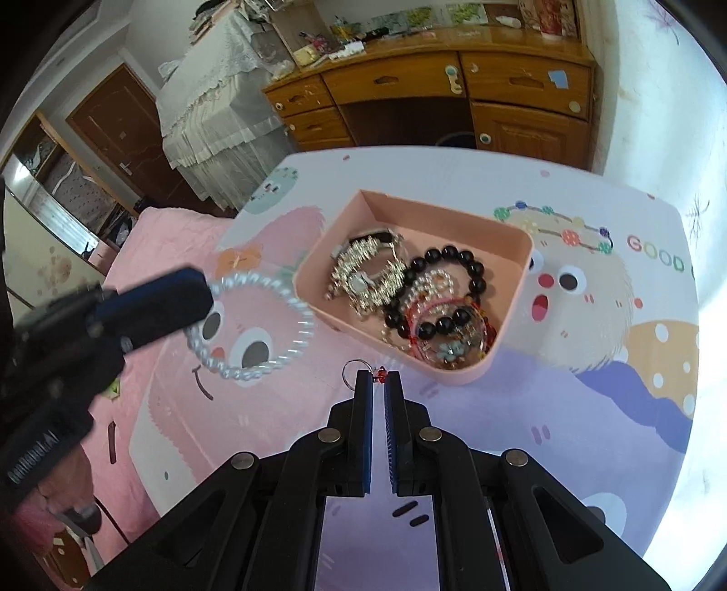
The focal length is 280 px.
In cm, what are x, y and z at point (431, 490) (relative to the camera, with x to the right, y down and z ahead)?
(1.7, 5.0, 6.6)

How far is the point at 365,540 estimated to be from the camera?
18.3cm

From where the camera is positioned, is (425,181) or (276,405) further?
(425,181)

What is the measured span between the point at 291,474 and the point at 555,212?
36.8 centimetres

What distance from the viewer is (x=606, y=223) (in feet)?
0.806

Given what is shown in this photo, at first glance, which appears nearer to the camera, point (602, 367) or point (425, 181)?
point (602, 367)

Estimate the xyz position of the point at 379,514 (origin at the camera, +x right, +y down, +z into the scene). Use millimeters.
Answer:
(6, 170, 193)

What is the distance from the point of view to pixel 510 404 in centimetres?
21.1

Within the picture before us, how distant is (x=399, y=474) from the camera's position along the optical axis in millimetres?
68

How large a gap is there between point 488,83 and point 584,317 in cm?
91.1

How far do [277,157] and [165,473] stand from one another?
1.883m

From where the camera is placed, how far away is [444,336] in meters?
0.247

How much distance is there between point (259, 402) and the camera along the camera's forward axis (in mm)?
273

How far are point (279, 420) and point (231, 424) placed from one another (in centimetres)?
6.6

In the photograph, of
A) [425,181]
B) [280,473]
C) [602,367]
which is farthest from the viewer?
[425,181]

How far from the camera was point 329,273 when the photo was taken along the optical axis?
12.45 inches

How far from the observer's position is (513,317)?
24.4cm

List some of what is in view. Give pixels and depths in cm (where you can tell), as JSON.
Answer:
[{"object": "thin metal ring", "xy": [353, 374]}, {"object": "wooden desk", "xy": [455, 86]}, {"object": "small table", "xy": [568, 408], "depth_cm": 18.9}, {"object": "black beaded bracelet", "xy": [455, 255]}, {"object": "pink tray", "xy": [513, 248], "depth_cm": 25.6}, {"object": "clear beaded bracelet", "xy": [252, 325]}]
